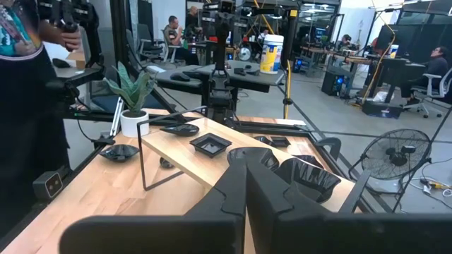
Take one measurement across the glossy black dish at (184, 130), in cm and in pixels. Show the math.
Real size ≈ 8.2 cm
Opposite edges: (161, 130), (198, 130)
Size in the image = 198 - 161 = 37 px
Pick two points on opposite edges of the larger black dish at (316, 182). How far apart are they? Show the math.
Real size ≈ 8.6 cm
Opposite edges: (282, 164), (332, 192)
Size in the image = √((332 - 282)² + (192 - 164)²) = 57 px
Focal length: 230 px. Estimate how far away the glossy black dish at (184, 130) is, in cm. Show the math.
Depth = focal length × real size / size in the image = 230 × 8.2 / 37 = 51.0 cm
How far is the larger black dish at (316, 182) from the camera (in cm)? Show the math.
Depth = focal length × real size / size in the image = 230 × 8.6 / 57 = 34.7 cm
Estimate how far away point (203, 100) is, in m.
1.290
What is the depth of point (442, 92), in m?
3.534
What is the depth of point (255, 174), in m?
0.087
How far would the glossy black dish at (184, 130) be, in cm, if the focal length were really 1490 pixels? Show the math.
Depth = focal length × real size / size in the image = 1490 × 8.2 / 37 = 330.2 cm
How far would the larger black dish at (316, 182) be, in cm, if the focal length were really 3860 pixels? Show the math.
Depth = focal length × real size / size in the image = 3860 × 8.6 / 57 = 582.4 cm
